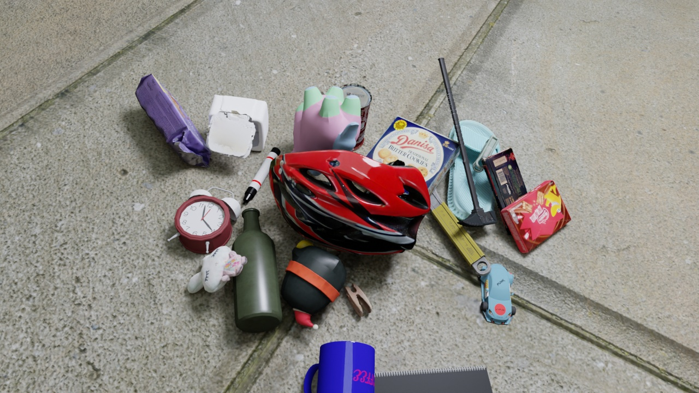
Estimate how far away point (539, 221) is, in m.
0.927
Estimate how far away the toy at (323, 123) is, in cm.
89.6
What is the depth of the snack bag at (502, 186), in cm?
94.4
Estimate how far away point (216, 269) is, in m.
0.763
